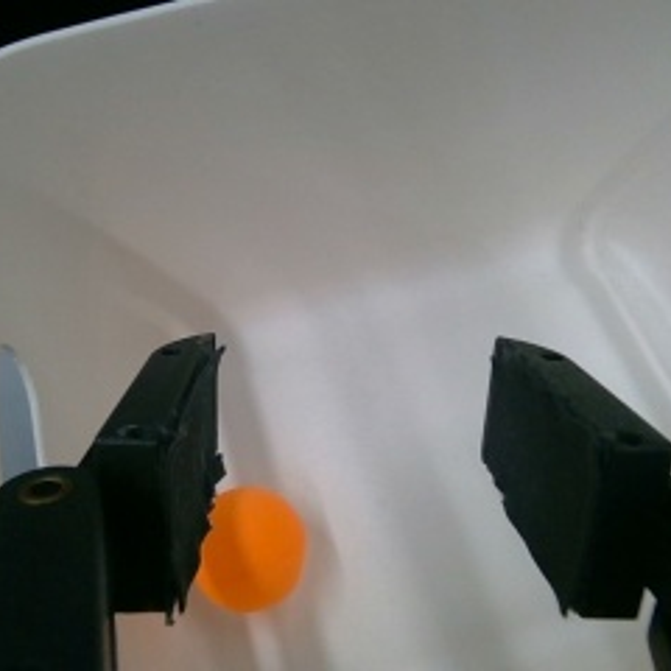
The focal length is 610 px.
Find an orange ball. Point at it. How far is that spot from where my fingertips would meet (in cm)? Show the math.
Where the fingertips would meet: pixel (340, 370), depth ≈ 11.2 cm
Orange ball: pixel (253, 549), depth ≈ 20.9 cm
Forward = object depth − fingertip depth = 20.9 − 11.2 = 9.7 cm
Right of the fingertips ≈ -2.2 cm
Down from the fingertips ≈ 6.7 cm
Total distance = √(forward² + right² + down²) = √(9.7² + (-2.2)² + 6.7²) = 12.0 cm
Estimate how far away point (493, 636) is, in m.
0.213
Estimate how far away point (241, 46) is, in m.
0.152
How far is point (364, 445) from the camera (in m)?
0.243
